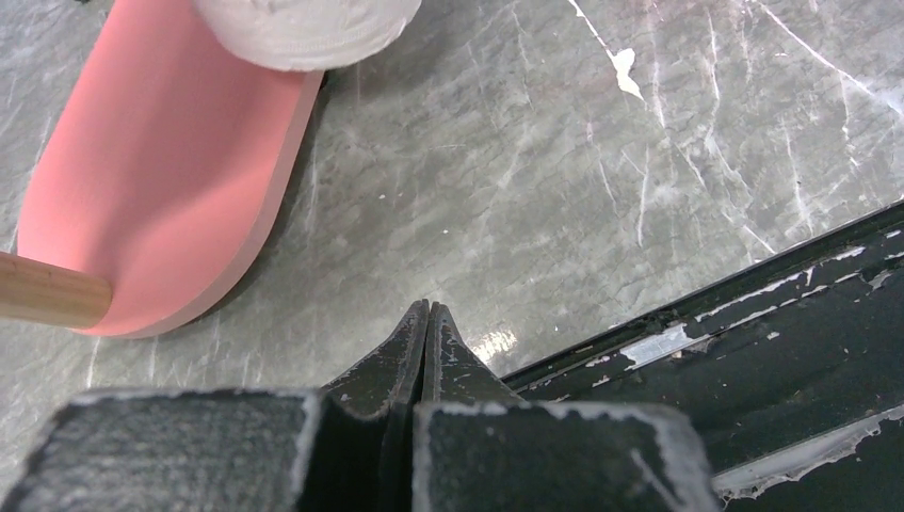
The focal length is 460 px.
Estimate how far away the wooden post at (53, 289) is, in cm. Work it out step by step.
Actual size ≈ 2.8 cm
Edge pixels: (49, 323), (57, 267)
Apparent size = sqrt((57 - 49)^2 + (323 - 267)^2) = 57 px
Distance from the camera = focal length * actual size / apparent size = 460 * 2.8 / 57 = 22.6 cm
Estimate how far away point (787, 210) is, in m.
0.211
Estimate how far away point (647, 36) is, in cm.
25.3
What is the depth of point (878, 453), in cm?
17.4
